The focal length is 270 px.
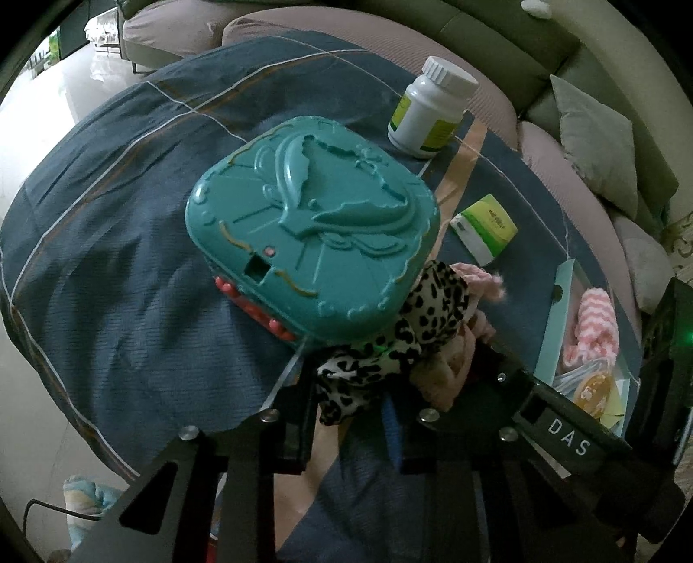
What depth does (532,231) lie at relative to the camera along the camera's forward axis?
25.5 centimetres

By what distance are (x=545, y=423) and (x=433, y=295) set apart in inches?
2.86

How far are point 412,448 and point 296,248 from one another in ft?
0.215

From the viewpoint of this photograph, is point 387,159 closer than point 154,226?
Yes

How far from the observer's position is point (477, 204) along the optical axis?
0.657ft

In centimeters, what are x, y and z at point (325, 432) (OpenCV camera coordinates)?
(-1.0, 7.1, 12.7)

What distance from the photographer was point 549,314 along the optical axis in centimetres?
22.0

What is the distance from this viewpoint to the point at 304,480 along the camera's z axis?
0.376 ft

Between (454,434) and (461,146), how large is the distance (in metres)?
0.314

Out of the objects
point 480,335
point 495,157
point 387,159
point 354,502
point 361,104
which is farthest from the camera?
point 495,157

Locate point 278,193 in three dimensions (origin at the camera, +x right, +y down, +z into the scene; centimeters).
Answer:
(-2.0, -3.2, 7.4)

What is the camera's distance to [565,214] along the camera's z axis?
34.0 centimetres

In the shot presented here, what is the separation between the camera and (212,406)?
11.6cm

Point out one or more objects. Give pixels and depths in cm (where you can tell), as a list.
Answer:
- quilt (108,260)
- teal plastic case (312,221): 7.4 cm

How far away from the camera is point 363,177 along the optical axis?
0.283 ft

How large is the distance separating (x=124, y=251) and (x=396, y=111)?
0.835 feet

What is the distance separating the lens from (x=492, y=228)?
19.2 centimetres

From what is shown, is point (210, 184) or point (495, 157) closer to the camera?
point (210, 184)
